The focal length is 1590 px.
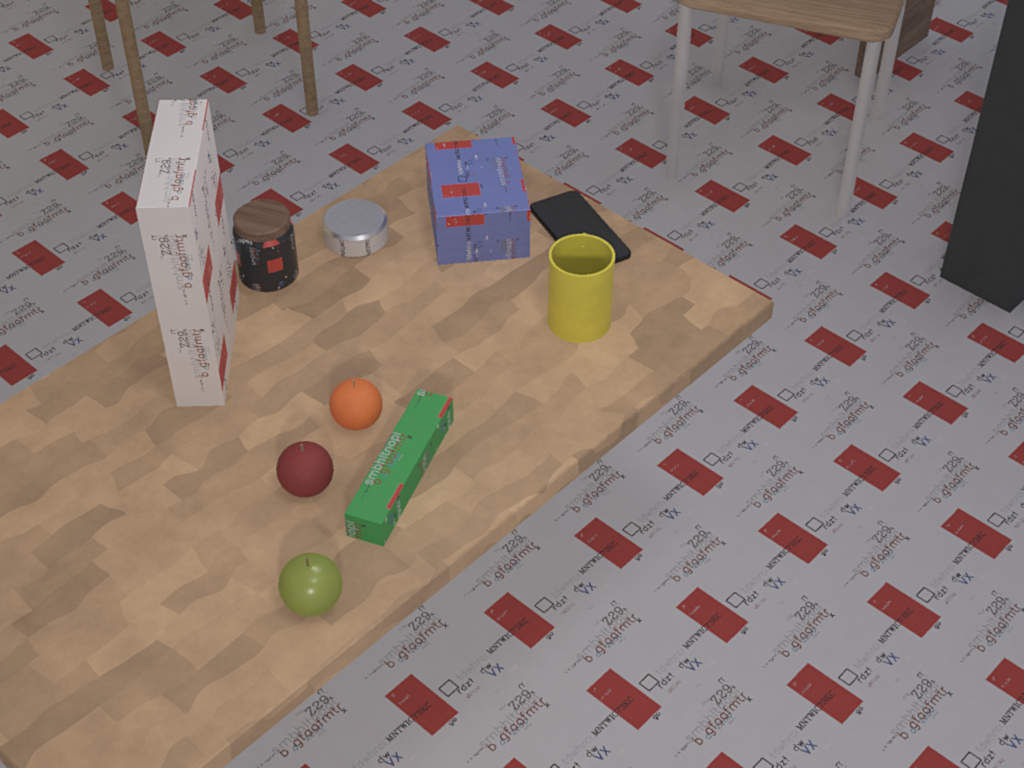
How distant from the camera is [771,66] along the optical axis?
3805 millimetres

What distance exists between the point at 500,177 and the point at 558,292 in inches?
8.91

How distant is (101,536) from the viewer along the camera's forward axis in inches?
67.67

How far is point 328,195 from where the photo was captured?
3448 millimetres

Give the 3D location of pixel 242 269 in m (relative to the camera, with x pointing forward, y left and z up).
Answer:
(1.984, 0.336, 0.143)

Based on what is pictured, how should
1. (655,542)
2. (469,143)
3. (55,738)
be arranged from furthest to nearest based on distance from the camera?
(655,542) → (469,143) → (55,738)

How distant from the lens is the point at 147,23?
393.9 cm

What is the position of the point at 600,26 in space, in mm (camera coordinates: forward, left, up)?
(3930, -218, 882)

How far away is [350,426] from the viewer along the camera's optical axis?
1806 mm

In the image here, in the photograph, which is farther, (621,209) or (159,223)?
(621,209)

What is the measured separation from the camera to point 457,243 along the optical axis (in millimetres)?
2019

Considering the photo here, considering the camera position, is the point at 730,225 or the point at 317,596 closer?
the point at 317,596

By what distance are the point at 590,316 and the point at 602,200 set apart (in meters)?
1.563

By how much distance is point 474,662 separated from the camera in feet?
8.452

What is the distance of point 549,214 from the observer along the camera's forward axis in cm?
210.2

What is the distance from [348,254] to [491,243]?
0.185 meters

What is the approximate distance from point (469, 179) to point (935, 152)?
6.031ft

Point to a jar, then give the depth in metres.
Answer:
[265, 245], 1.945 metres

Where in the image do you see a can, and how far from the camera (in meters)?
[355, 228], 2.038 meters
